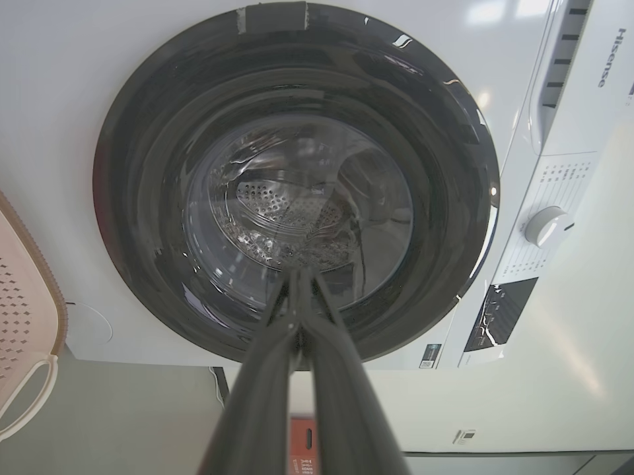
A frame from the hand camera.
Operator: the depth at point (282, 53)?
A. 6.2 centimeters
B. 10.7 centimeters
C. 32.5 centimeters
D. 18.7 centimeters
Robot: C
Operator: Range to the laundry basket at pixel (6, 317)?
A. 87.8 centimeters
B. 60.8 centimeters
C. 126.8 centimeters
D. 42.1 centimeters
Robot: D
Operator: So how far away from us is point (615, 96) in this picture?
A. 25.4 centimeters
B. 38.4 centimeters
Robot: B
Operator: Relative to the camera, is point (156, 446) nearer than point (572, 273)?
A. Yes
B. No
Robot: B
Operator: What's the distance to point (318, 137) from the camera position?
A. 93.1 centimeters
B. 141.6 centimeters
C. 40.3 centimeters
D. 61.3 centimeters
Robot: C
Operator: I need to know which of point (378, 151) and point (86, 362) is farther from the camera.
A. point (86, 362)
B. point (378, 151)
Robot: A
